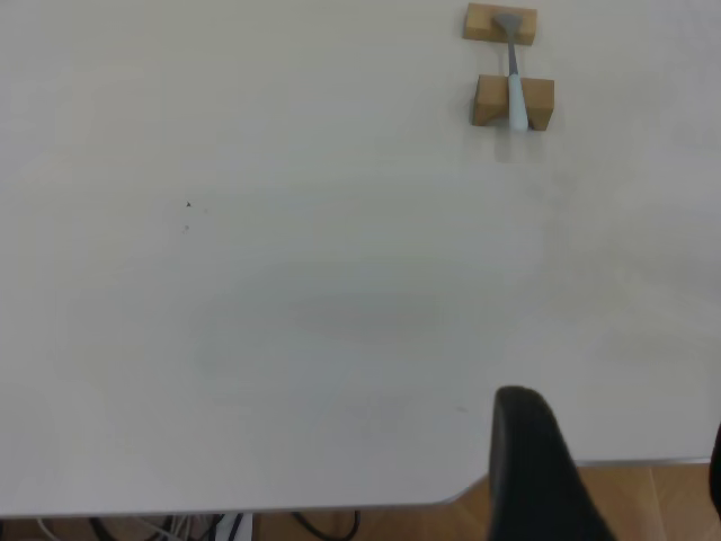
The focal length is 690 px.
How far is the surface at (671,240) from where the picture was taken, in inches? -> approx. 20.8 in
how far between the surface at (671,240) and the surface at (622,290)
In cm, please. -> approx. 6.0 cm
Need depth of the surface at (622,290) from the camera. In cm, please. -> approx. 51.0 cm
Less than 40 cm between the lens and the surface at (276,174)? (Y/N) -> N
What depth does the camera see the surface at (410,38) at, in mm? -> approx. 620 mm
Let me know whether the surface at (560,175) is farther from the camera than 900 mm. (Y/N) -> N
